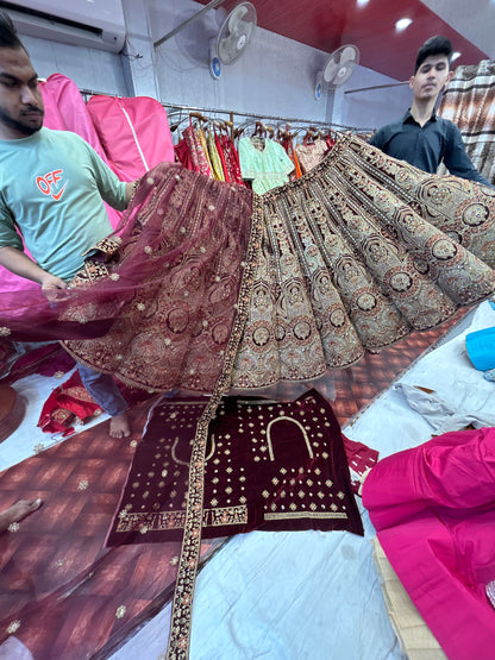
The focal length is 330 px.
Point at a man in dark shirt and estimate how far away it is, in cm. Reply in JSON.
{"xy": [425, 123], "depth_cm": 174.4}
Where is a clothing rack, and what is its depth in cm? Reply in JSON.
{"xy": [246, 115], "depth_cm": 304.5}
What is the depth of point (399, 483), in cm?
104.9
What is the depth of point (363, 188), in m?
1.31
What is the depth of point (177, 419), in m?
1.40
